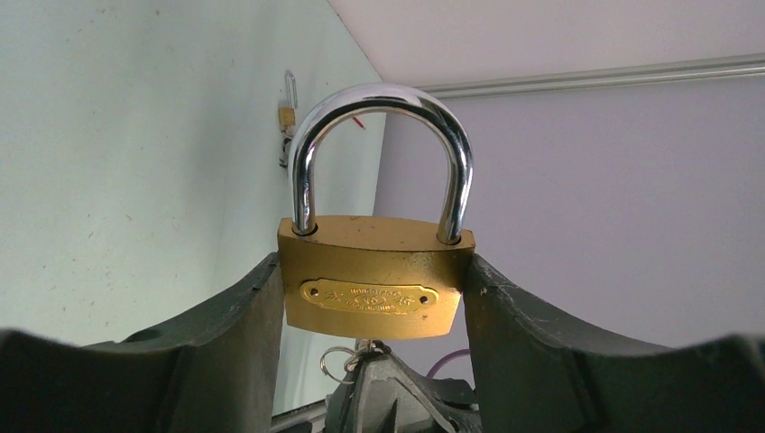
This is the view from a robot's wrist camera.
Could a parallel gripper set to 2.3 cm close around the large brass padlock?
no
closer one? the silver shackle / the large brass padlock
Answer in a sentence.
Between the silver shackle and the large brass padlock, the lens is nearest to the silver shackle.
